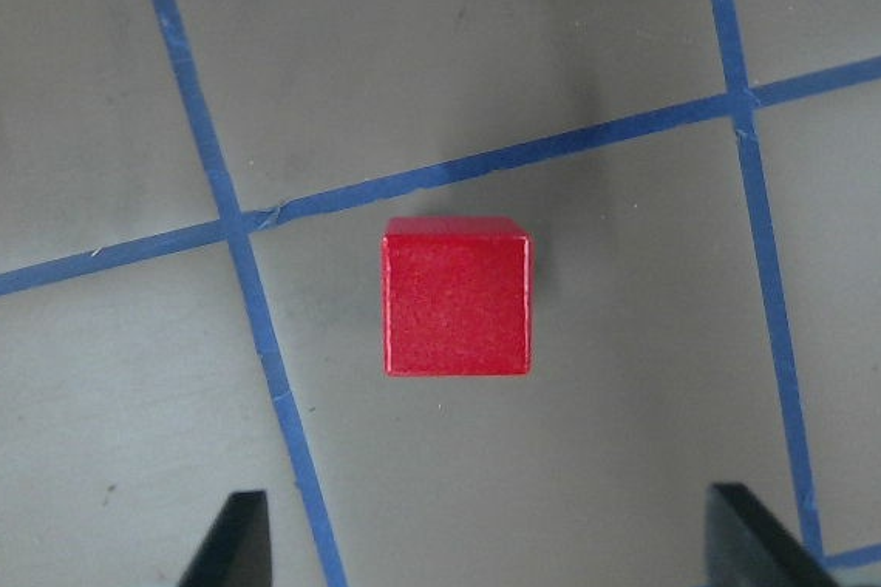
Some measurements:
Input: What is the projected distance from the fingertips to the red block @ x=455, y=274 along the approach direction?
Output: The gripper's remaining advance to be level with the red block @ x=455, y=274 is 8.4 cm.
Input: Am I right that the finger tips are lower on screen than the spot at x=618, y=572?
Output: No.
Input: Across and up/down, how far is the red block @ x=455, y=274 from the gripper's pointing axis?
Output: Aligning the claw with the red block @ x=455, y=274 in the end effector's frame takes 0.4 cm left and 4.1 cm up.
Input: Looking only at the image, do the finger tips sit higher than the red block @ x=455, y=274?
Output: No.
